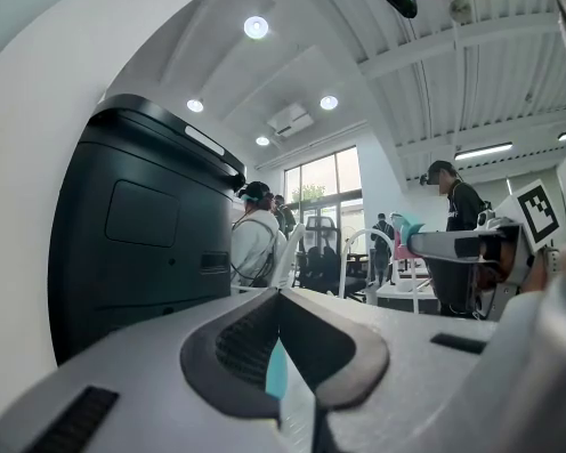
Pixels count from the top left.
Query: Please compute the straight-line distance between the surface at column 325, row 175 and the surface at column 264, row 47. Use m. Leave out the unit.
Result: 4.07
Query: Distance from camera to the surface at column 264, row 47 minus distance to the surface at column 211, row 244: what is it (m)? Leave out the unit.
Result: 2.12
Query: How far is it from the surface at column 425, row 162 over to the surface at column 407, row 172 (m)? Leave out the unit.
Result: 0.53
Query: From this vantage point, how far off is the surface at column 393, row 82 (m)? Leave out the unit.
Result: 1.42
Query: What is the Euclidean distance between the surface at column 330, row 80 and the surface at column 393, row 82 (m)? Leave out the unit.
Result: 2.64
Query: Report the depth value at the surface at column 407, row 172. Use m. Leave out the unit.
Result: 3.43
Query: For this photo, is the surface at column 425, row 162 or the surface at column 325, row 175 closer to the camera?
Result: surface at column 425, row 162
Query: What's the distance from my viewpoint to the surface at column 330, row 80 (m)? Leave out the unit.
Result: 3.27
